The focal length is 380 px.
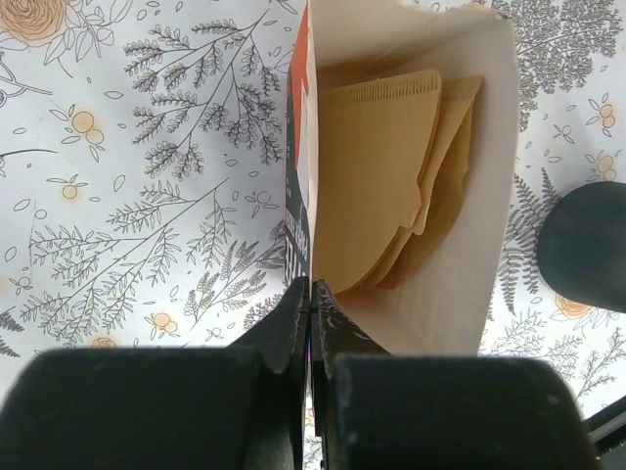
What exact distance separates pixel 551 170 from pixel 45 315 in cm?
35.6

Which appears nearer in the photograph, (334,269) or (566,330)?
(334,269)

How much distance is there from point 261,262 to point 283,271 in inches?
0.62

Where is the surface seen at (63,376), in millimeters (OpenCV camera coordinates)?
(-21, 12, 32)

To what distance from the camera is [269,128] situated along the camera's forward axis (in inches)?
9.31

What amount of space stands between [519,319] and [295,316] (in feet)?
0.833

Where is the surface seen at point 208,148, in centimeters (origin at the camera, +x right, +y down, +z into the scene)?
(-6.5, -5.5, 23.4)

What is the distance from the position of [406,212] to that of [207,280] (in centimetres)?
15.0

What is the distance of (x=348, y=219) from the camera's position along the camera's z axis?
175 mm

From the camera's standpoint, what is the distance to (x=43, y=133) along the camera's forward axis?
0.721 ft

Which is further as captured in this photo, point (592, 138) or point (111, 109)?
point (592, 138)

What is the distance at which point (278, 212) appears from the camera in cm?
24.9

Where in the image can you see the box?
[469, 196]

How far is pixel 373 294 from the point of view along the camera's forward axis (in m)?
0.200

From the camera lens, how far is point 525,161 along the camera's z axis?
264 millimetres

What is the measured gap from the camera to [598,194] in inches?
10.05

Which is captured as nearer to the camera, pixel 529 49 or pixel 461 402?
pixel 461 402

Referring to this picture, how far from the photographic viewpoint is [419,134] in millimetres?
146
